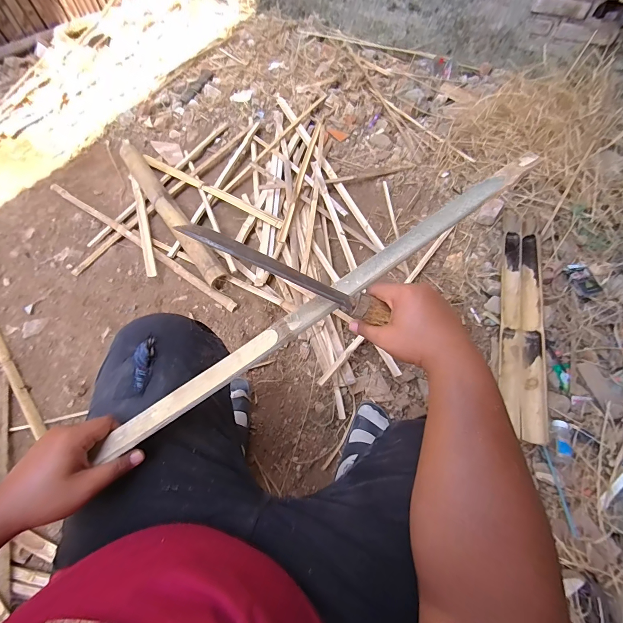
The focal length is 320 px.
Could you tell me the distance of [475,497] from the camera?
0.262m

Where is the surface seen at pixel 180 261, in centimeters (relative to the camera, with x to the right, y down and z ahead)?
(-41.5, -15.7, 102.8)

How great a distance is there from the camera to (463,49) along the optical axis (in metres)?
1.587

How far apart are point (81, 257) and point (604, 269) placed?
5.319ft

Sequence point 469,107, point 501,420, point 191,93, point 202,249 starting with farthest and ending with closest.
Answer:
point 191,93
point 469,107
point 202,249
point 501,420

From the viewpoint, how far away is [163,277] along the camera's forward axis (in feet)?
3.338

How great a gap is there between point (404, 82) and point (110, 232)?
140.2cm

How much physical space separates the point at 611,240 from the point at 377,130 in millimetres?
933

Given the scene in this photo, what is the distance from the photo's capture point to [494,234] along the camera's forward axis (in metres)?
1.105

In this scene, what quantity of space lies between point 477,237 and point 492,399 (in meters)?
0.961

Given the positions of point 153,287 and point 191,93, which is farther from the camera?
point 191,93

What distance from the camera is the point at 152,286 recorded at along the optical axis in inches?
39.98

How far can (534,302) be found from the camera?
91.4cm

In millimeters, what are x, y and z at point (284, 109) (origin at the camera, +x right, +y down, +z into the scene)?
(-115, -859, 1380)

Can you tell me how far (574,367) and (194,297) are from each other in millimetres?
1068

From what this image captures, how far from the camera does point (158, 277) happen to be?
1.017 meters

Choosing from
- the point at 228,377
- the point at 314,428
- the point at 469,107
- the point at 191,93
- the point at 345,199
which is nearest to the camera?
the point at 228,377

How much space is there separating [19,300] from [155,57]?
4.881 ft

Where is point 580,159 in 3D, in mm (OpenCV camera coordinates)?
(962, -542, 1161)

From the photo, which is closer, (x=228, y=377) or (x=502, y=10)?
(x=228, y=377)

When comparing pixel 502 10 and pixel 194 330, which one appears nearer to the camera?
pixel 194 330

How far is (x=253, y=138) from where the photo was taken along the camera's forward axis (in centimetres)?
133.6

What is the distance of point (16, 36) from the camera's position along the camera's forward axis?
1.737m
